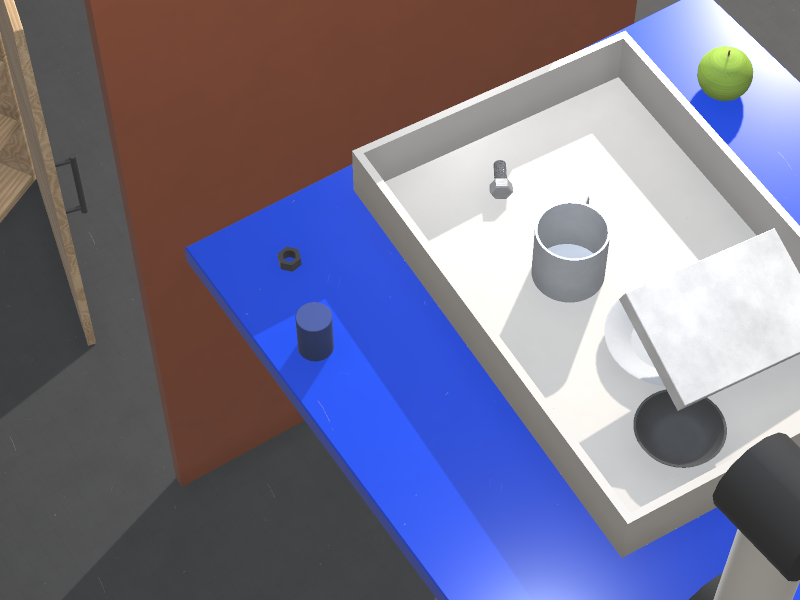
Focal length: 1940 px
From where the picture was taken, the bolt at 500,181 is about 2.39 metres away.
The depth of the nut at 287,254 is 2.35 metres.
The Euclidean distance from the bolt at 500,181 to the cylinder at 314,331 measures 0.33 metres.
Along the camera's viewing axis, the cylinder at 314,331 is 2.22 metres out.
Relative to the camera, the mug at 570,250 sits at a depth of 2.35 metres.
Pixel 304,497 is at a depth of 3.03 metres.
Out of pixel 668,511 and pixel 771,171, the one further from the camera is pixel 771,171.
